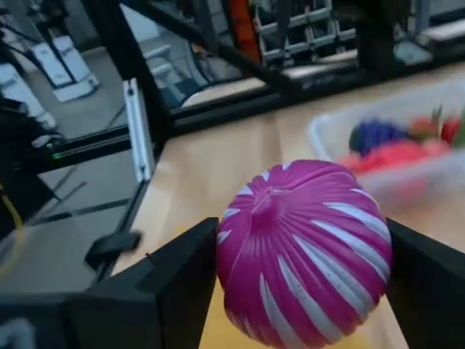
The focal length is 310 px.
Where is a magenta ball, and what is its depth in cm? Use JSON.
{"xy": [302, 254], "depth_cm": 7.7}
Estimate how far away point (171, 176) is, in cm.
42.1
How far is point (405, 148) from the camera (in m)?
0.265
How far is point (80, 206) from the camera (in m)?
2.036
